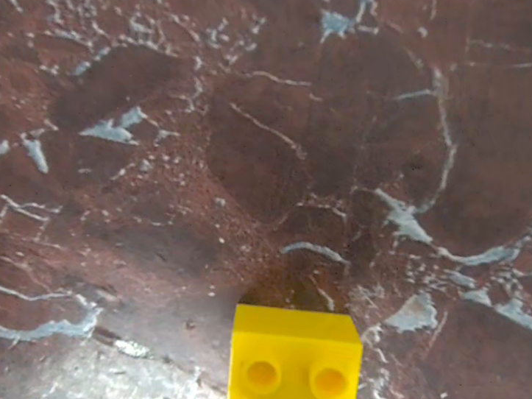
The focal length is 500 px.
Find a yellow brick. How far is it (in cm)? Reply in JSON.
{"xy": [293, 369], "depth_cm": 11.9}
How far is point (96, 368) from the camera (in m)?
0.141
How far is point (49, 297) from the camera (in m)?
0.137
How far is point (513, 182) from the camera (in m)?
0.131
